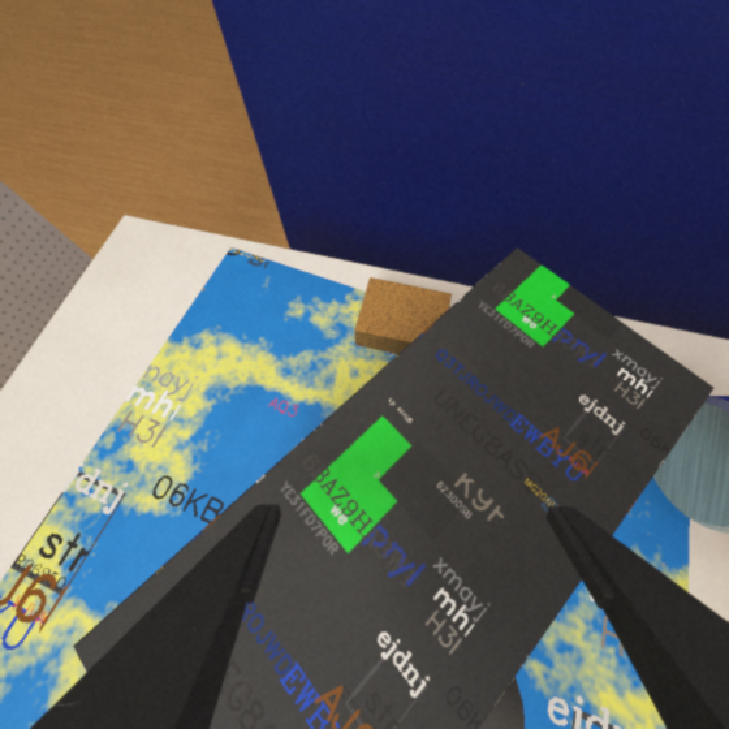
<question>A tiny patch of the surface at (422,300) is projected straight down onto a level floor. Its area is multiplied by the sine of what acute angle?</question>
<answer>90 degrees.</answer>
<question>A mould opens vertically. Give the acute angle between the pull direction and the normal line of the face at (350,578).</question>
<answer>0 degrees.</answer>
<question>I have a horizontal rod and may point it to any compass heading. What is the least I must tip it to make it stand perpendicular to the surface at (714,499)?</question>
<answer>0 degrees.</answer>
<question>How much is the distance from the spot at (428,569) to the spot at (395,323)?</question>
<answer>185 millimeters.</answer>
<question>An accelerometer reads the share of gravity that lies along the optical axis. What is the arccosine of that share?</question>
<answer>22 degrees.</answer>
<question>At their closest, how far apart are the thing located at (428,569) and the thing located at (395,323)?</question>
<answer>4 millimeters.</answer>
